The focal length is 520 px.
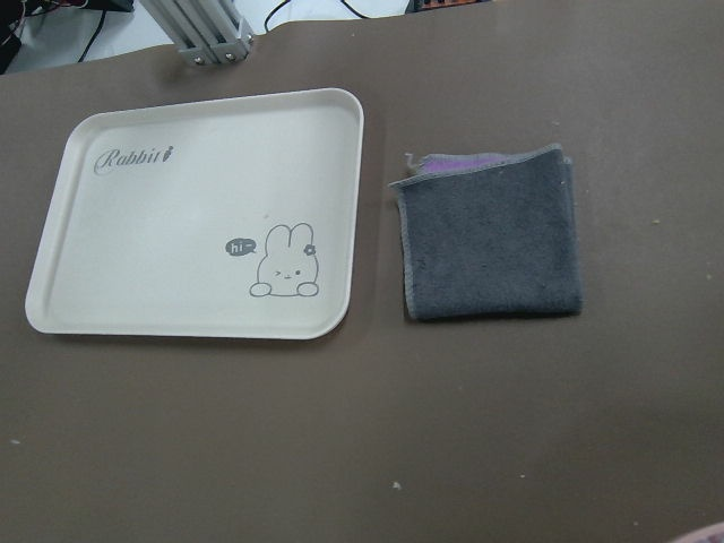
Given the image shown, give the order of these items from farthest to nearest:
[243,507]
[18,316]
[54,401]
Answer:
1. [18,316]
2. [54,401]
3. [243,507]

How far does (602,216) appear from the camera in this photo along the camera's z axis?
1.238 feet

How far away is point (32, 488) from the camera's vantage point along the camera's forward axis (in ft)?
1.407

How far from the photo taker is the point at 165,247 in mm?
465

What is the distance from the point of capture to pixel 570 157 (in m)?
0.397

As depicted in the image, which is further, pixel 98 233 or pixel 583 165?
pixel 98 233

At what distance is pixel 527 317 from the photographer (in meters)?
0.370

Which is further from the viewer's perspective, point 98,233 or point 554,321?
point 98,233

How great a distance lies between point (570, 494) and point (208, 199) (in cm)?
36.7

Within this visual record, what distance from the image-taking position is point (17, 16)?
0.774 metres

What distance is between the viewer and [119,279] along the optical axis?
1.534 feet

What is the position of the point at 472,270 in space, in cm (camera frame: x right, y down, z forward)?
(7.9, 0.1, 37.8)

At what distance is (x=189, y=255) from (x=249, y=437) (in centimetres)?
16.6

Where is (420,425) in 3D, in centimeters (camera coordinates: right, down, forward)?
(4.0, 10.9, 36.6)

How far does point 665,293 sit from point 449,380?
156mm

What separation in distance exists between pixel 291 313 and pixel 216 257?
89mm

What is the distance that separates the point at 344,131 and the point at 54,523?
0.397 metres

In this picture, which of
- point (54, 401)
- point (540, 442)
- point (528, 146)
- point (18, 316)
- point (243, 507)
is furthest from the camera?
point (18, 316)

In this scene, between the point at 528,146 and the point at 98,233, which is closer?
the point at 528,146

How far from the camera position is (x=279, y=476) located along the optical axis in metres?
0.380

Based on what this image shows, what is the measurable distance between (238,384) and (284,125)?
0.231 metres

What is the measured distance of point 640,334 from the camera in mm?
348

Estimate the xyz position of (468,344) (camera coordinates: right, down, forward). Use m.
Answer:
(0.075, 0.053, 0.374)
